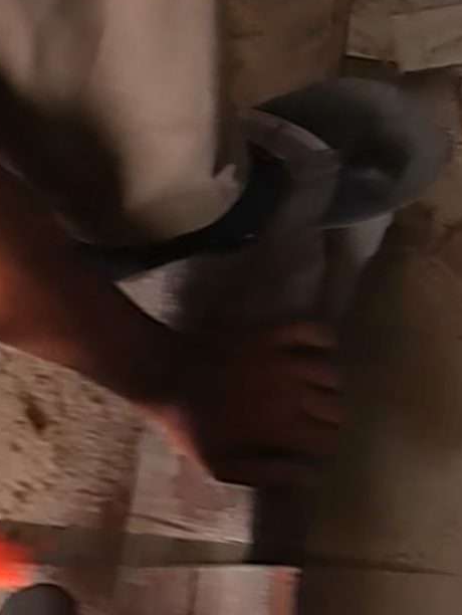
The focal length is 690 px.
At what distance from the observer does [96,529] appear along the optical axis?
1.837ft

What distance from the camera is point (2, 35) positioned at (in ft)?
0.79

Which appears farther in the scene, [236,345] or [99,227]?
[236,345]

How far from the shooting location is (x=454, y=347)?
59.3 cm

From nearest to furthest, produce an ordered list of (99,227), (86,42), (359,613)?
(86,42) < (99,227) < (359,613)

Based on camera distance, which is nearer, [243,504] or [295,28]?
[243,504]

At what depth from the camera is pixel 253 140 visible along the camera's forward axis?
45.3 centimetres

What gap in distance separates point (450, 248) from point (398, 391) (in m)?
0.13

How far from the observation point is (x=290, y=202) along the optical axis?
0.45 m

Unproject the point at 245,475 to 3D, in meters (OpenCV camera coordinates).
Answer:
(0.009, 0.105, 0.461)

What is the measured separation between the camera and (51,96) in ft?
0.92

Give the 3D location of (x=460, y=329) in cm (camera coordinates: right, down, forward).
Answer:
(19.2, 1.6, 59.4)

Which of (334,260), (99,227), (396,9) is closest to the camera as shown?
(99,227)

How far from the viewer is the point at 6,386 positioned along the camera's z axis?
0.58m

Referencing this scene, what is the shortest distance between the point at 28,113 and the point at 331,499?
39.2cm

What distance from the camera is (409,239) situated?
23.27 inches

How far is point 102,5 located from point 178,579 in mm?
363

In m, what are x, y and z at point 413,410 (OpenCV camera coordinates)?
(0.148, 0.081, 0.585)

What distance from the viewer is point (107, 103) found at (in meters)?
0.31

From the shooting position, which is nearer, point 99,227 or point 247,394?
point 99,227

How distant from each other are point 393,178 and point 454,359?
0.21m

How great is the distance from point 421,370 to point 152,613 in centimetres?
27.8

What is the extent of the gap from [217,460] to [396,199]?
204 millimetres
